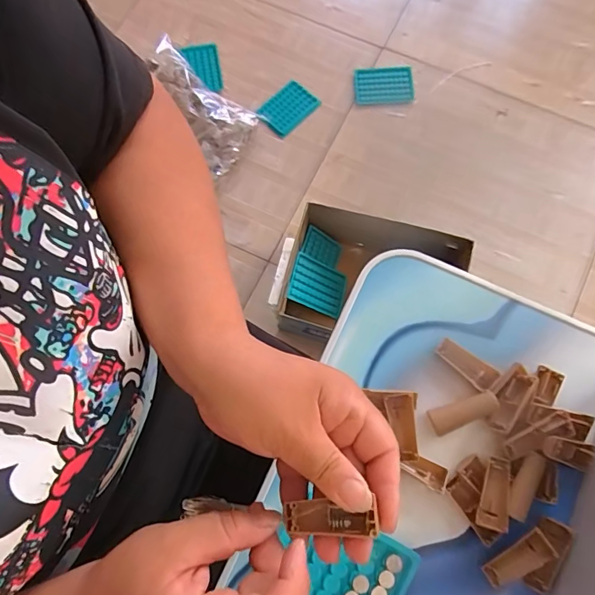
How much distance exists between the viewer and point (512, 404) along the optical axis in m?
0.338

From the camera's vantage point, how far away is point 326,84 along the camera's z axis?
108.0cm

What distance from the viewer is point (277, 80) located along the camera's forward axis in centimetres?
107.6

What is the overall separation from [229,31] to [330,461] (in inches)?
44.78

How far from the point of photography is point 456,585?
0.313 metres

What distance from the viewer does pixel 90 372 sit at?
23.1cm

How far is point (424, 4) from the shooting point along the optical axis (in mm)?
1157

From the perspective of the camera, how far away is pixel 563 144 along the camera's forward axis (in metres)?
1.058

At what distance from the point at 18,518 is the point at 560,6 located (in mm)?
1481

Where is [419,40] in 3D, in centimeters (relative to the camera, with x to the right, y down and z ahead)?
(29.0, -61.1, 112.1)

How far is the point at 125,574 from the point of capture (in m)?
0.206

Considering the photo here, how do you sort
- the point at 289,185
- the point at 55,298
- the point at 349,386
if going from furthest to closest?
the point at 289,185 > the point at 349,386 > the point at 55,298

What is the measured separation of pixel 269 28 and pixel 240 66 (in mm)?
125

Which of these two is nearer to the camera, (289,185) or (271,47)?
(289,185)

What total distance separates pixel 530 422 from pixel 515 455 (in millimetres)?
27

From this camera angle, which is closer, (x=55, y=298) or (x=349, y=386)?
(x=55, y=298)

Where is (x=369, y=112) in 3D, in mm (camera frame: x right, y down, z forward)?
(164, -420, 1060)

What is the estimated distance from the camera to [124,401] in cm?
26.0

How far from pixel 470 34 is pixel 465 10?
67 mm

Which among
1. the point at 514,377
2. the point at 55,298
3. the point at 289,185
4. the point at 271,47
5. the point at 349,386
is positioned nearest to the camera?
the point at 55,298

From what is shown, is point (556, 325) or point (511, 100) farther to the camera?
point (511, 100)

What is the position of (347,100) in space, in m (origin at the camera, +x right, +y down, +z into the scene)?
(0.114, -0.451, 1.068)

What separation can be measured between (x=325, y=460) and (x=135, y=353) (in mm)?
129
